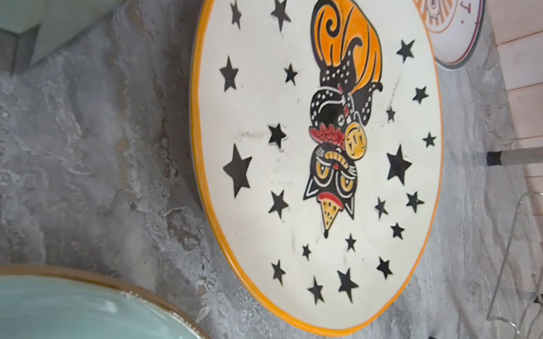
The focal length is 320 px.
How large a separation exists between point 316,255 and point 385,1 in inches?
6.43

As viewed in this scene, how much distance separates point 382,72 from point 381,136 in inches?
1.64

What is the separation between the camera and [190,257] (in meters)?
0.145

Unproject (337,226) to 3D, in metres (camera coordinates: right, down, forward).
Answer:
(0.039, 0.035, 0.207)

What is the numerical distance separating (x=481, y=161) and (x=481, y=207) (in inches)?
1.94

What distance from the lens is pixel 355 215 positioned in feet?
0.726

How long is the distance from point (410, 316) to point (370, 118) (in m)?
0.172

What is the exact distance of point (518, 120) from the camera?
527 mm

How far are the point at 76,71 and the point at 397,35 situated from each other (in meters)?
0.214

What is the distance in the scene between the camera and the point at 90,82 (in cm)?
11.8

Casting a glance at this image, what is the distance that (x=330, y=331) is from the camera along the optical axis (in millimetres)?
173

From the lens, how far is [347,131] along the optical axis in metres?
0.221

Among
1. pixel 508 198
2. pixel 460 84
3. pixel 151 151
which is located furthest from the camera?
pixel 508 198

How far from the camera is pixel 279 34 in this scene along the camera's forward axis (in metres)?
0.177

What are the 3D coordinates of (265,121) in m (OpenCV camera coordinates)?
(-0.005, -0.021, 0.167)

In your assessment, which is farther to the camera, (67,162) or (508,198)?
(508,198)

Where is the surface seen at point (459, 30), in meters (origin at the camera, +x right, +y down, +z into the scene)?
(0.168, -0.117, 0.347)

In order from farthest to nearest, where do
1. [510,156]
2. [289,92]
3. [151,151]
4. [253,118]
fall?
[510,156], [289,92], [253,118], [151,151]

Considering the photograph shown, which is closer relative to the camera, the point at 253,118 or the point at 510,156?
the point at 253,118

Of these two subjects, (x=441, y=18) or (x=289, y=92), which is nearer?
(x=289, y=92)

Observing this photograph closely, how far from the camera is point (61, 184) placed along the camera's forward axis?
10.8 cm

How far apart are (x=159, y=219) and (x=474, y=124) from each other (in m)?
0.384

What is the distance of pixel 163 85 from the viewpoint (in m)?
0.140
